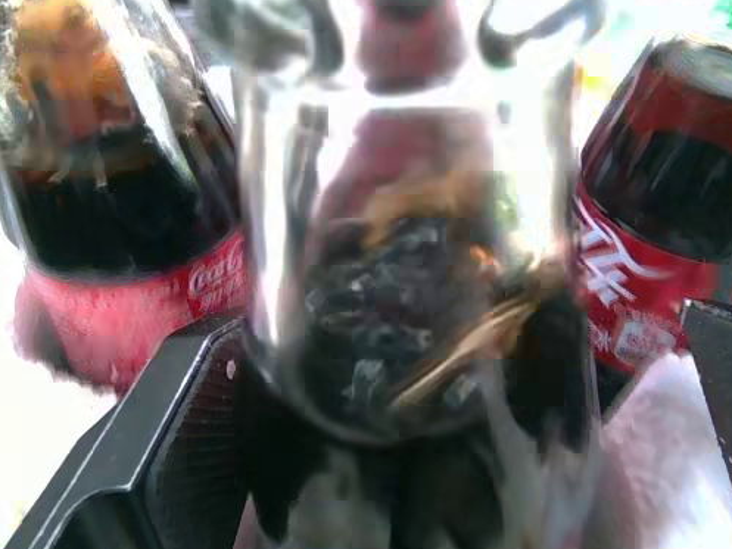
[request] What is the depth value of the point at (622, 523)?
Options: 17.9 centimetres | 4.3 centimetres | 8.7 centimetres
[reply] 8.7 centimetres
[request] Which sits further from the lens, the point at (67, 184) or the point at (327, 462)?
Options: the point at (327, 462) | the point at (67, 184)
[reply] the point at (67, 184)
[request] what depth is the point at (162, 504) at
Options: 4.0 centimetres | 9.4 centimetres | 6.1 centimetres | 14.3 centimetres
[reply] 6.1 centimetres
